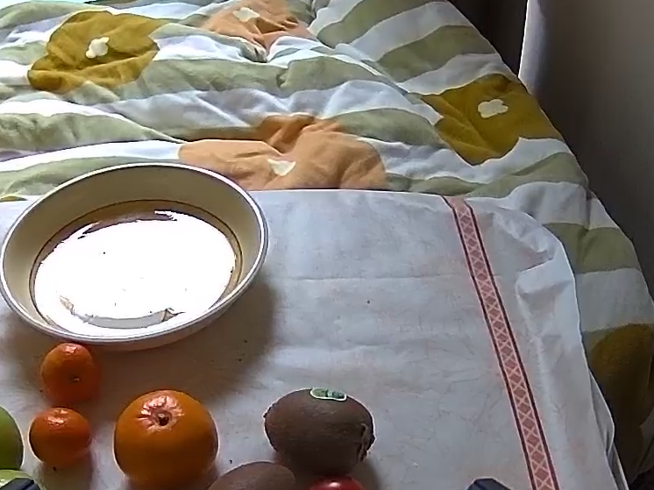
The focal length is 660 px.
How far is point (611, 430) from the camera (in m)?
0.326
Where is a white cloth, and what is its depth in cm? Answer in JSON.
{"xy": [363, 300], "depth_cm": 47.0}
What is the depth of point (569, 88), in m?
1.214
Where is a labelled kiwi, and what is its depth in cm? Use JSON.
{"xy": [319, 429], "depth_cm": 35.5}
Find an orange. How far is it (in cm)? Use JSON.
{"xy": [163, 438], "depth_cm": 34.6}
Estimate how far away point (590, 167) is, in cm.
116.4
